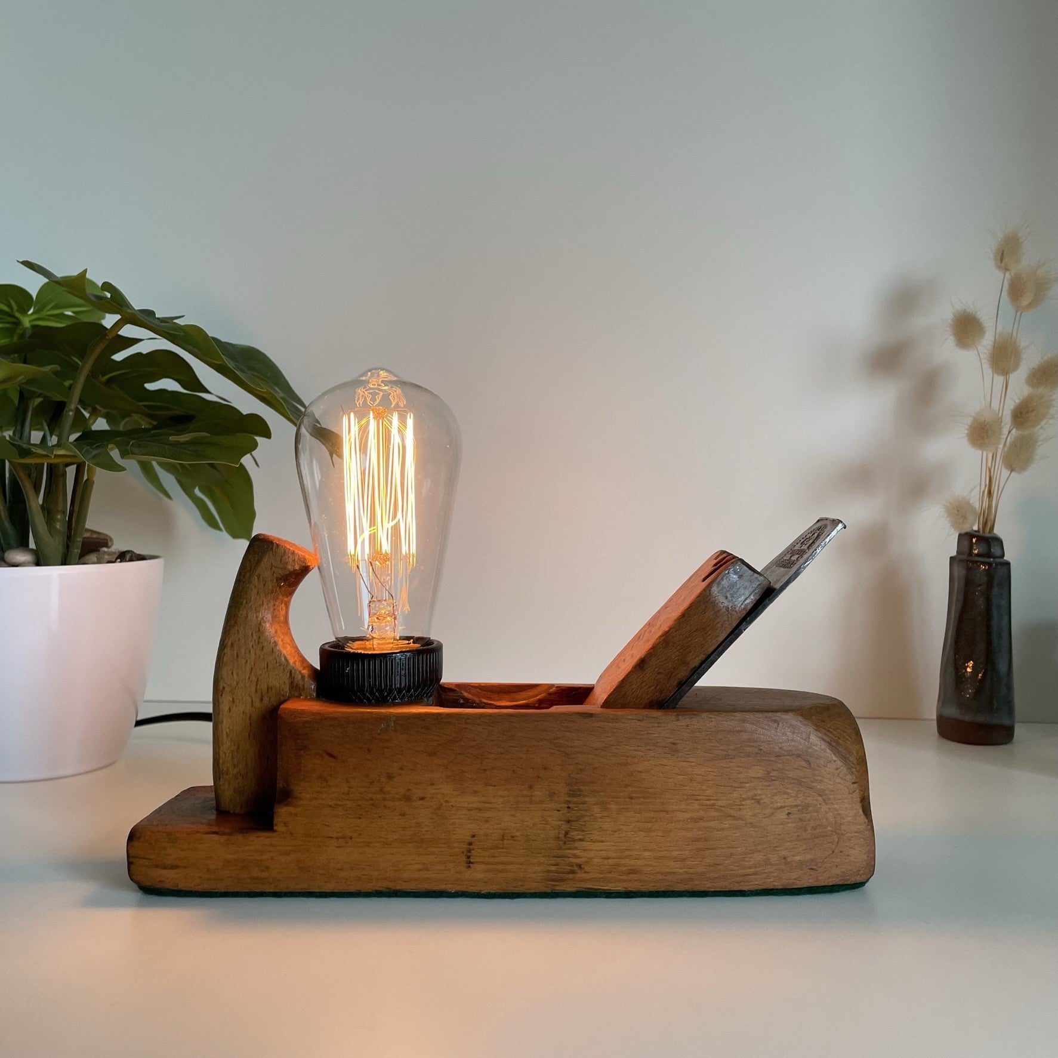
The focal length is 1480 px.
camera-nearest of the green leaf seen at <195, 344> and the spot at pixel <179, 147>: green leaf seen at <195, 344>
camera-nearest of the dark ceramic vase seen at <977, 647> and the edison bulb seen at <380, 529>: edison bulb
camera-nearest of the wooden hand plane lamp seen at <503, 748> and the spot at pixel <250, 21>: wooden hand plane lamp seen at <503, 748>
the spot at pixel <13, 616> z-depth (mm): 637
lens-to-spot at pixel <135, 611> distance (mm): 679
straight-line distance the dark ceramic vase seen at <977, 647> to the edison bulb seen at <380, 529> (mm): 309
